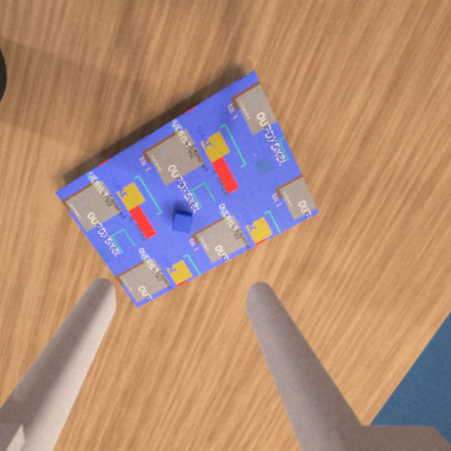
gripper advance to level with the book at (200, 176): 13.7 cm
the book at (200, 176) in-plane fingertip correction: 1.7 cm right, 4.7 cm up
the cube at (182, 221)/the spot at (432, 172) closer to jaws: the cube at (182, 221)
fingertip-nearest of the spot at (58, 208), the spot at (232, 261): the spot at (232, 261)
